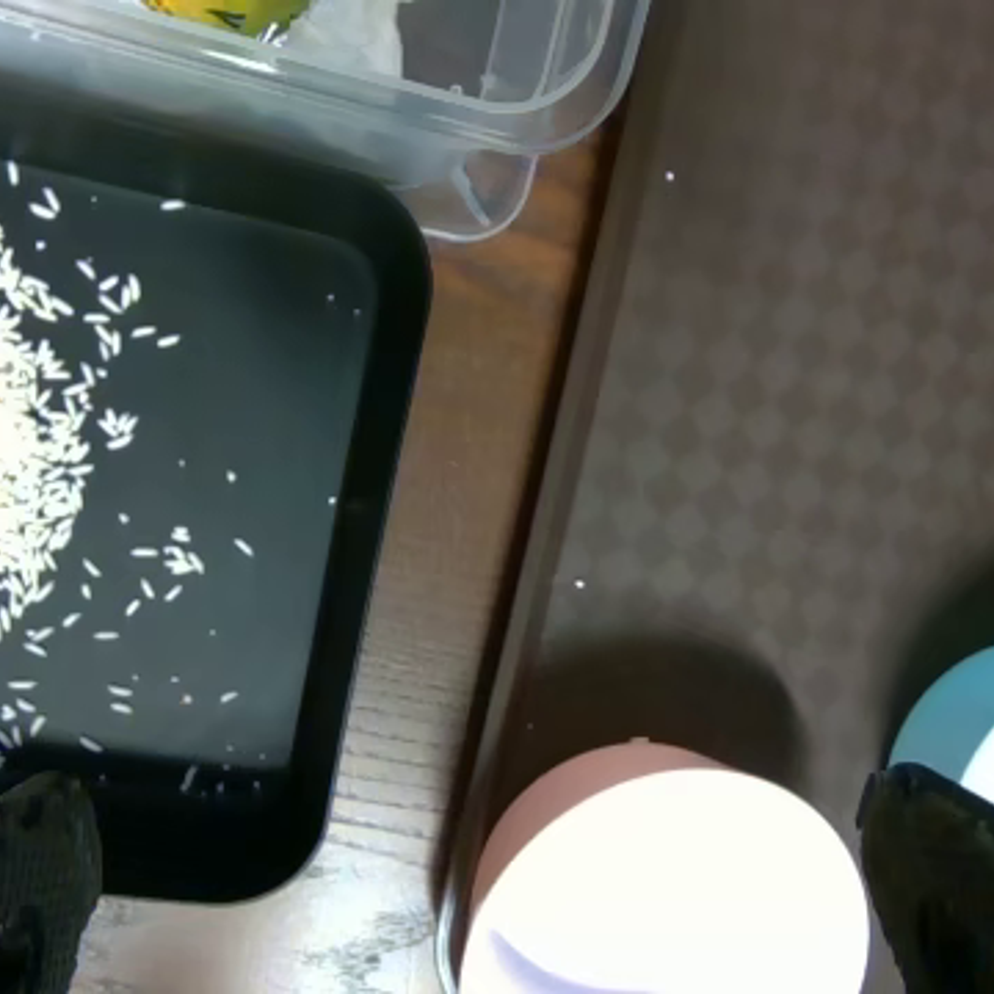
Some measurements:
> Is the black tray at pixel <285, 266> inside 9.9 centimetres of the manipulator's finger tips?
no
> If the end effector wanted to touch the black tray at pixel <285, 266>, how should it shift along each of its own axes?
5.2 centimetres to the left, then 2.1 centimetres up, then 18.1 centimetres forward
